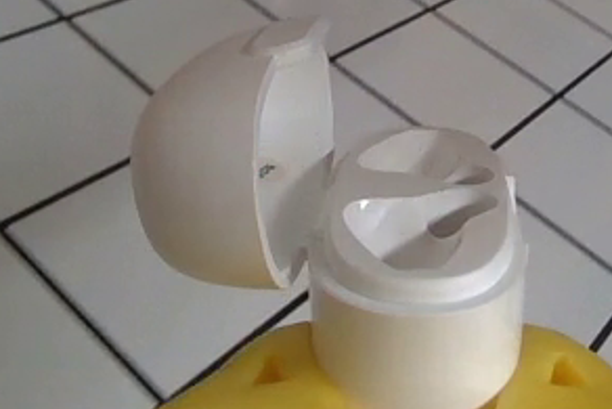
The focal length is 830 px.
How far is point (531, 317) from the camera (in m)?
0.359
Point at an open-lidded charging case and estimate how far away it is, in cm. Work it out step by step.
Position in the image: (403, 229)
Edge pixels: (178, 71), (513, 370)
Apparent span = sqrt((513 - 178)**2 + (370 - 71)**2) = 449 px
Physical span ~ 4.8 cm
Depth = focal length * physical span / apparent span = 830 * 4.8 / 449 = 8.9 cm
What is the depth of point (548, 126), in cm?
47.2
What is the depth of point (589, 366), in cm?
8.1
